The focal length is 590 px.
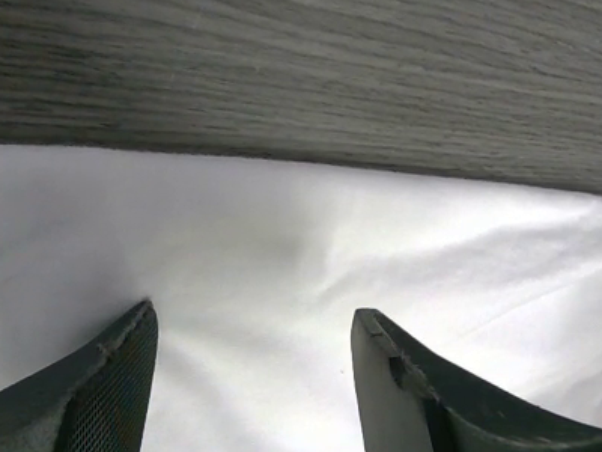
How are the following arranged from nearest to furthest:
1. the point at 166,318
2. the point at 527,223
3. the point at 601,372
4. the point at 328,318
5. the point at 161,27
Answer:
the point at 161,27, the point at 166,318, the point at 328,318, the point at 527,223, the point at 601,372

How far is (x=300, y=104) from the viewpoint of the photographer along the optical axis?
0.14 metres

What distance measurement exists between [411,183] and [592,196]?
92 mm

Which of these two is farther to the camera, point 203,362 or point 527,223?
point 527,223

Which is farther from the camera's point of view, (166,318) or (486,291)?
(486,291)

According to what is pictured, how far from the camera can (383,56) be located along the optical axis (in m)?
0.15

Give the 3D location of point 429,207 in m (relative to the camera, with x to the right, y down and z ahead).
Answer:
(0.039, -0.006, 0.182)

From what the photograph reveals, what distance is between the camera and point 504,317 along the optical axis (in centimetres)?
23.2

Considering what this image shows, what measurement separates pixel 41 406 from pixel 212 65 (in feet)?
0.26

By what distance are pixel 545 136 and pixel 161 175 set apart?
131mm

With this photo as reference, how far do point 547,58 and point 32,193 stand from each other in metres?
0.15

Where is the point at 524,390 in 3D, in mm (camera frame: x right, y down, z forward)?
(99, 73, 264)

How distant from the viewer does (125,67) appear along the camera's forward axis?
11.8 centimetres

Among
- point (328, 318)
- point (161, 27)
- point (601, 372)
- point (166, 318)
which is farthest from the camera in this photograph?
point (601, 372)

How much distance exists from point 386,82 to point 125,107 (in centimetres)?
6.8

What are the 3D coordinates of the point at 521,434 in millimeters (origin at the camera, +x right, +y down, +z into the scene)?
(26, 25, 70)

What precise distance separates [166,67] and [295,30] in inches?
1.23

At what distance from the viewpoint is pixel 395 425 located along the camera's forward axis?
10.3 centimetres

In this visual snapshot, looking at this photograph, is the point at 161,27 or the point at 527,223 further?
the point at 527,223

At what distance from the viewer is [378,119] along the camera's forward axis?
0.521ft

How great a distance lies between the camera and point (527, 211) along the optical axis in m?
0.21

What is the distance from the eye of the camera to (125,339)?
0.12m

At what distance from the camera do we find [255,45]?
13.1 centimetres
